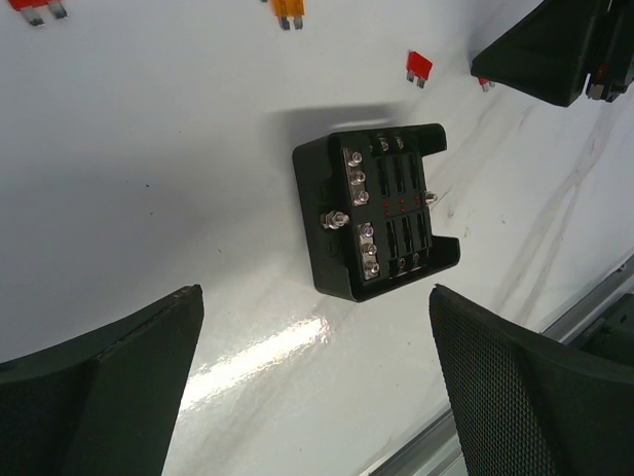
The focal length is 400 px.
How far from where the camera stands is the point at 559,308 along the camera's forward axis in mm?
381

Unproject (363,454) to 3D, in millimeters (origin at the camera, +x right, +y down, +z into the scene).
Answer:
(29, 136, 250)

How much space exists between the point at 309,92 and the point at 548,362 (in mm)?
188

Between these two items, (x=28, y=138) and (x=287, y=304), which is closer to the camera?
(x=28, y=138)

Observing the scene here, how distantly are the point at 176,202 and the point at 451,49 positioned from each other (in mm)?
226

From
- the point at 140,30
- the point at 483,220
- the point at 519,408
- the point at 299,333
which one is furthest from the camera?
the point at 483,220

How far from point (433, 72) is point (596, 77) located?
97mm

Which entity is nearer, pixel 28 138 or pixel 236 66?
pixel 28 138

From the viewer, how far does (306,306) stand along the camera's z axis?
0.740 ft

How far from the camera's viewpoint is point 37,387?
63 millimetres

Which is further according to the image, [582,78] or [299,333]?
[582,78]

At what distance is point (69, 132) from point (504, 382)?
17.7 centimetres

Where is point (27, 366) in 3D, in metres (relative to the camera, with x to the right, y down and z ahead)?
(-0.054, 0.024, 0.074)

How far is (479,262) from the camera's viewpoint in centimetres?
31.1

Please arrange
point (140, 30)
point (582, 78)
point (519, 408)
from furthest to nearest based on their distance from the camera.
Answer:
point (582, 78) > point (140, 30) > point (519, 408)

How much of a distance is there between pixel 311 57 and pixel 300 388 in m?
0.185

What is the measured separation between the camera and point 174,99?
0.185 metres

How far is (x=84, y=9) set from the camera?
0.164m

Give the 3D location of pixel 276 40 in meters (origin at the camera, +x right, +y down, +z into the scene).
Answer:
(-0.021, -0.104, 0.213)

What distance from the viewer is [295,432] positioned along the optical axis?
0.223 metres

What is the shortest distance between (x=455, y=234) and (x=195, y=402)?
0.207m

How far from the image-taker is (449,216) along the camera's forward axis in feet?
0.954

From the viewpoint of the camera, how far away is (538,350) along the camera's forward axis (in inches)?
3.36
